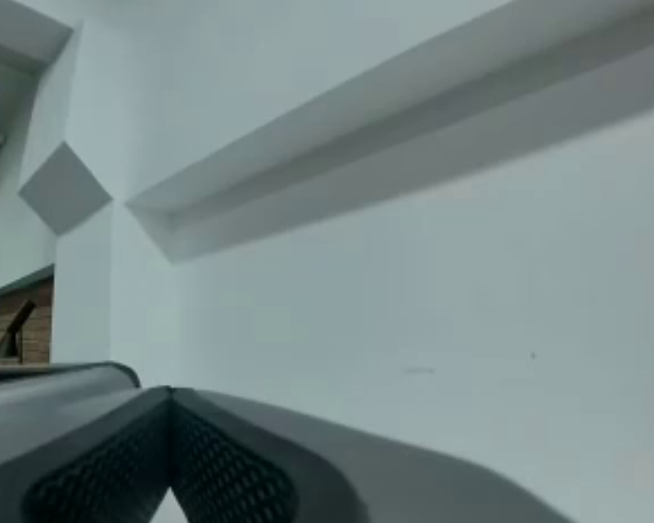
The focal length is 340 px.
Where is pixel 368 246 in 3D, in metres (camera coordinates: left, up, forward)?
(-0.073, 0.025, 0.631)

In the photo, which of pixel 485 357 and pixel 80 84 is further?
pixel 80 84

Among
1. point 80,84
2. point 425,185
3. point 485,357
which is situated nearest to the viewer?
point 485,357

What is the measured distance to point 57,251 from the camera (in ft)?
2.80

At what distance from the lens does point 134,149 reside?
2.433 ft

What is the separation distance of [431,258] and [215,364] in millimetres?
502

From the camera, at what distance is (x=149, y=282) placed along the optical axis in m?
0.77

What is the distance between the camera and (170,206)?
820mm

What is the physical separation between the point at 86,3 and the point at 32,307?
1.18 metres

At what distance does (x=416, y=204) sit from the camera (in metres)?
0.60

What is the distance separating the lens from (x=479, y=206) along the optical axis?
22.02 inches

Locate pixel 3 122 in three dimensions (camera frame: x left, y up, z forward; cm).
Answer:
(272.3, 123.4, 190.2)

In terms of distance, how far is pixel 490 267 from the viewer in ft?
1.78

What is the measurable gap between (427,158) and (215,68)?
461 millimetres

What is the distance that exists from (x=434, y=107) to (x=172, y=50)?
645 millimetres

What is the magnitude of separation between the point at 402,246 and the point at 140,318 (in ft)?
1.95

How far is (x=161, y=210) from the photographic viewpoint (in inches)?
32.87

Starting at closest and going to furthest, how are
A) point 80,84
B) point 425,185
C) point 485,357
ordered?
point 485,357
point 425,185
point 80,84

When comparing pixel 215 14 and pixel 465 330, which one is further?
pixel 215 14

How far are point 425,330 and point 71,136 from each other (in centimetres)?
86.5

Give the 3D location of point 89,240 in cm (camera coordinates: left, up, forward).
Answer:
(62.3, 4.9, 75.6)

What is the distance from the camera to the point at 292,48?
1.813 ft

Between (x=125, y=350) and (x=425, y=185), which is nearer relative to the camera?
(x=425, y=185)
